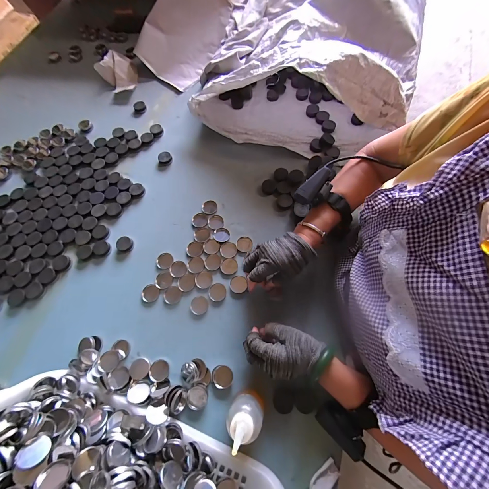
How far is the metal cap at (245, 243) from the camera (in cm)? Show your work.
Edges: (243, 236), (243, 253)
True span ~ 3.6 cm
Span in the image = 253 - 236 = 17 px
Focal length ~ 240 px
Depth = focal length * true span / span in the image = 240 * 3.6 / 17 = 50.8 cm
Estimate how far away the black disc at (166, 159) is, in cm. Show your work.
Edges: (157, 158), (172, 158)
True span ~ 3.8 cm
Span in the image = 172 - 157 = 15 px
Depth = focal length * true span / span in the image = 240 * 3.8 / 15 = 60.8 cm
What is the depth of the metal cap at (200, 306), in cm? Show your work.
Edges: (199, 295), (199, 316)
True span ~ 3.9 cm
Span in the image = 316 - 295 = 21 px
Depth = focal length * true span / span in the image = 240 * 3.9 / 21 = 44.6 cm
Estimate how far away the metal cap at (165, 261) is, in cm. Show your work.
Edges: (156, 260), (173, 260)
True span ~ 3.6 cm
Span in the image = 173 - 156 = 17 px
Depth = focal length * true span / span in the image = 240 * 3.6 / 17 = 50.8 cm
